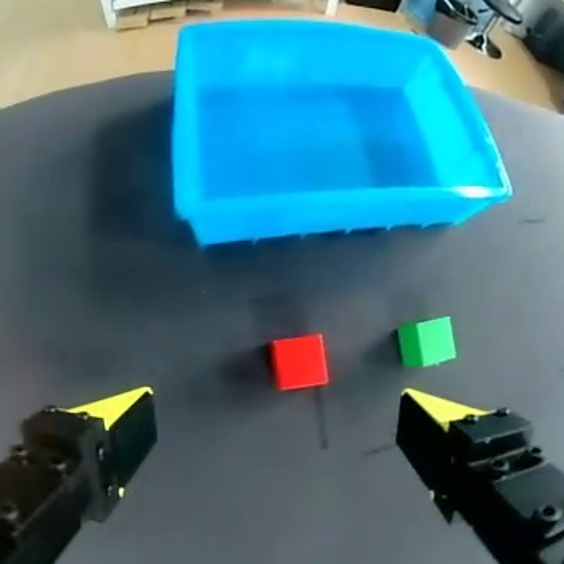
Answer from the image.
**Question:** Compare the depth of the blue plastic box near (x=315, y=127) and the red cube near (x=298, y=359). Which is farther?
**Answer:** The blue plastic box is farther.

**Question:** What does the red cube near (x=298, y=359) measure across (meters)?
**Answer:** Probably around 0.031 m.

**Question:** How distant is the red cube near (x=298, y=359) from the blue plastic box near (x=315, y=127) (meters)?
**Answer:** ~0.190 m

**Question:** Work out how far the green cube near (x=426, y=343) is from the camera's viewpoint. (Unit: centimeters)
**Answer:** Close to 20.4 cm.

